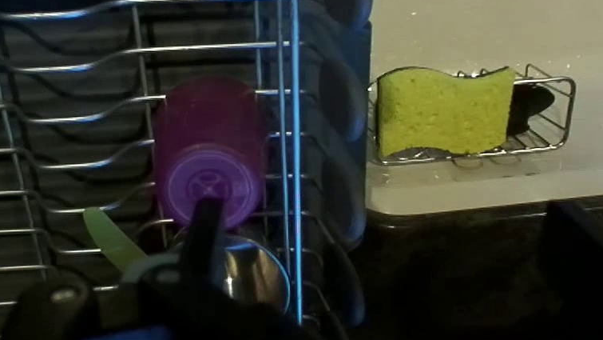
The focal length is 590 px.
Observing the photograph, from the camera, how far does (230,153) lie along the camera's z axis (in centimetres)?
30.1

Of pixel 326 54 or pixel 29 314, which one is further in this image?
pixel 326 54

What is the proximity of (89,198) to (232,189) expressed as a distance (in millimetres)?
158

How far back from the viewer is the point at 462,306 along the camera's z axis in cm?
54.4

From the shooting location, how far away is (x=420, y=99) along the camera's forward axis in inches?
19.82

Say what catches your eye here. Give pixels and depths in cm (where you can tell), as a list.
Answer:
- yellow knife [113,237]: 36.5 cm
- wire dish rack [292,108]
- shiny metal vessel [256,273]: 38.7 cm
- upside-down purple cup [210,149]: 29.8 cm

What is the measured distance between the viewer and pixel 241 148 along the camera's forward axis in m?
0.31

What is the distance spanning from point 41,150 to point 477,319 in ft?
1.33

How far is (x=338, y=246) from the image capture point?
37.1 centimetres

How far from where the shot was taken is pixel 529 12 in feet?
2.17

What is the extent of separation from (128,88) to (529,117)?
0.38 metres

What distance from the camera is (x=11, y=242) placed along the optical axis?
416mm

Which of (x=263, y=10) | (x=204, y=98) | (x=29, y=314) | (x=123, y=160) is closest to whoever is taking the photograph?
(x=29, y=314)

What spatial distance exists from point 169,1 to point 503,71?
29.9 centimetres

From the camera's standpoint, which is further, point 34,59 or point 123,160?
point 123,160

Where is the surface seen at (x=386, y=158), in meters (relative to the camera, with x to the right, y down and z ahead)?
(0.077, -0.010, 0.533)

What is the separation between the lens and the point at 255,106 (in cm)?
35.9

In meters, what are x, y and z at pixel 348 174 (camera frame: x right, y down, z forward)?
(0.026, 0.002, 0.328)
